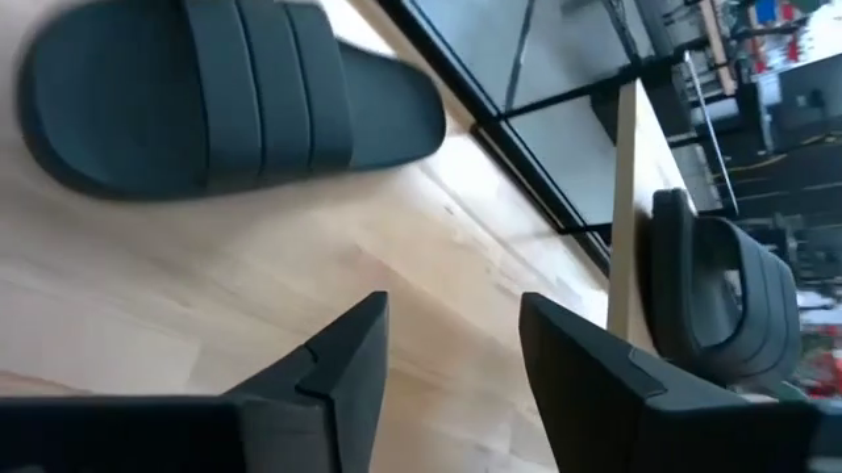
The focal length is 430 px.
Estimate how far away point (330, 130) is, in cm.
20.1
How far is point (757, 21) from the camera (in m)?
3.460
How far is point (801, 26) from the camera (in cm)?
333.9
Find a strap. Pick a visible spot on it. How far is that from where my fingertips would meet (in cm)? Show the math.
Where the fingertips would meet: pixel (463, 315), depth ~ 11.0 cm
Strap: pixel (232, 113), depth ~ 17.7 cm
Forward = object depth - fingertip depth = 17.7 - 11.0 = 6.7 cm
Right of the fingertips ~ -9.0 cm
Down from the fingertips ~ -7.2 cm
Distance = sqrt(forward**2 + right**2 + down**2) = sqrt(6.7**2 + (-9.0)**2 + (-7.2)**2) = 13.3 cm
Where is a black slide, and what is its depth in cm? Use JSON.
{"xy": [194, 97], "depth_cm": 18.6}
